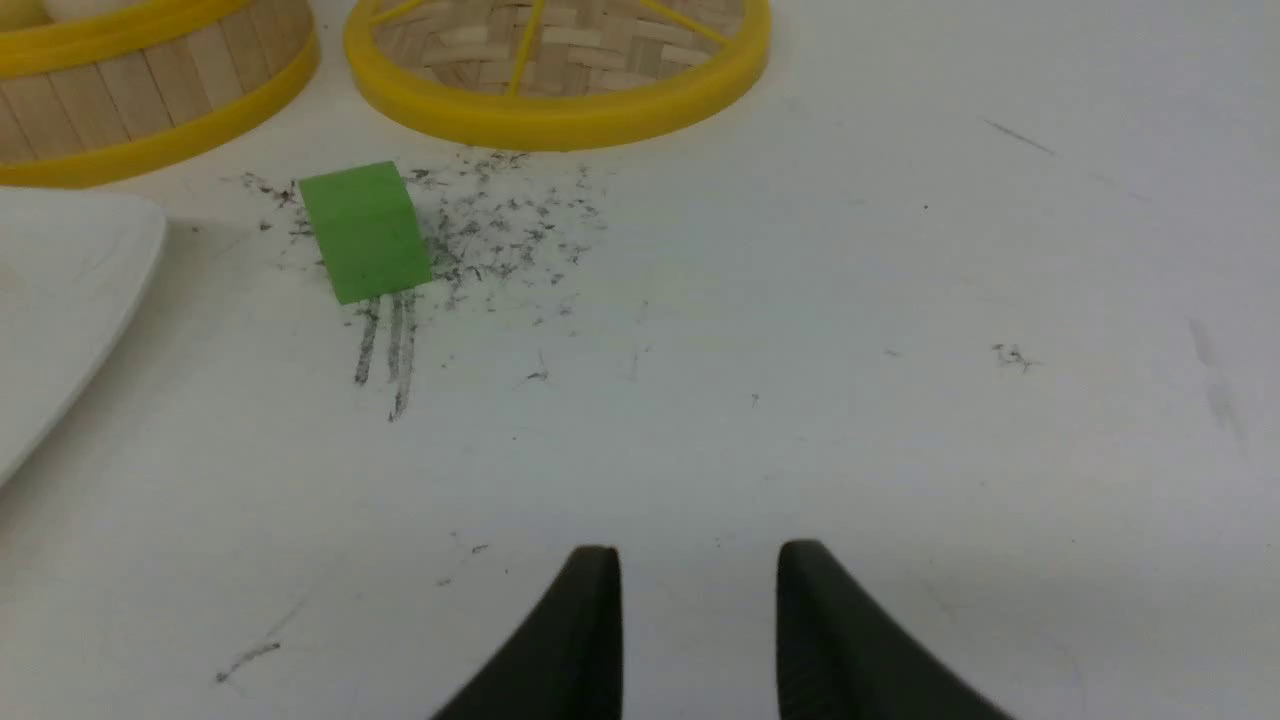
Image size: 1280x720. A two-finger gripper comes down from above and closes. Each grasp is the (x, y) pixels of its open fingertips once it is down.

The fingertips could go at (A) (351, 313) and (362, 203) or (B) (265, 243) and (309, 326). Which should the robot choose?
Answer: A

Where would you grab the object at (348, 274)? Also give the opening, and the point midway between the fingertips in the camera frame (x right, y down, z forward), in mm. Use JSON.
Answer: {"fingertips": [[294, 271], [445, 233]], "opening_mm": 57, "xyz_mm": [-110, -47, 346]}

